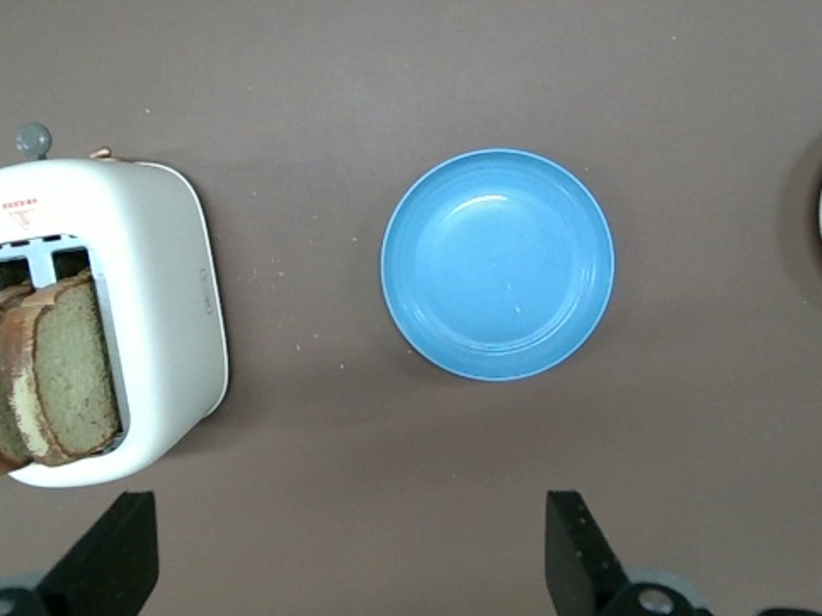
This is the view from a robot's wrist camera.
Input: Quick check: is the end effector to the left of the bread?
Output: No
Input: in this photo, which way does the toaster have to slide to end up at the blue plate at (496, 264): right or left?
Output: Right
Input: Would the fingertips stop short of the blue plate at (496, 264) with the gripper advancing 200 millimeters?
Output: Yes
